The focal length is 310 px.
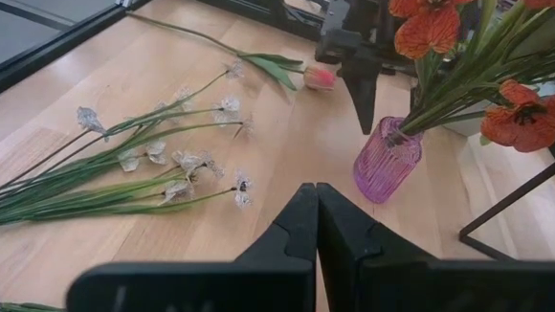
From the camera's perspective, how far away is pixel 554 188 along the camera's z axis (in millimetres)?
425

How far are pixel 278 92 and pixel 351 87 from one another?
0.391 ft

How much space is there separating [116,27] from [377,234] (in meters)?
0.490

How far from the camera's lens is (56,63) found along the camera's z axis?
0.361 meters

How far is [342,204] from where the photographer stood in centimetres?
8.6

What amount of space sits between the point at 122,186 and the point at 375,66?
25.9 cm

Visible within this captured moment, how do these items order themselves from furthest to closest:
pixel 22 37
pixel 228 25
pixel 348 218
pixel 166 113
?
pixel 22 37 → pixel 228 25 → pixel 166 113 → pixel 348 218

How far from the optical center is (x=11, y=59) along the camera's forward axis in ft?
1.110

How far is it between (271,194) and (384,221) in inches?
4.69

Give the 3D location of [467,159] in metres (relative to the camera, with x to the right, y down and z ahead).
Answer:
(0.265, 0.005, 0.424)

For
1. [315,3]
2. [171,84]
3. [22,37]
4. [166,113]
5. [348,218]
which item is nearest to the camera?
[348,218]

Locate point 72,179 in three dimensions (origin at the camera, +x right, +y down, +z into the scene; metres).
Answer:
(-0.170, 0.019, 0.263)

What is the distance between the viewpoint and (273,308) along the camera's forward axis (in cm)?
3.5

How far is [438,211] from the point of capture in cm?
34.3

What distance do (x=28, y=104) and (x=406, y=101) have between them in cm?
48.7

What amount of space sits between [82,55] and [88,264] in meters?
0.275

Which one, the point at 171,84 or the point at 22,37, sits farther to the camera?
the point at 22,37

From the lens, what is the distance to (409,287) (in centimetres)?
4.3

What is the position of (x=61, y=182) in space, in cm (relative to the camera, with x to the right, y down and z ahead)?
(-17.6, 2.1, 25.9)

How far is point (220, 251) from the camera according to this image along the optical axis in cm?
25.7

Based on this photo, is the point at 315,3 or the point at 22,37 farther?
the point at 22,37

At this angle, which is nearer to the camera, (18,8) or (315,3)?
(315,3)

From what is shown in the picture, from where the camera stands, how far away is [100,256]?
233 millimetres
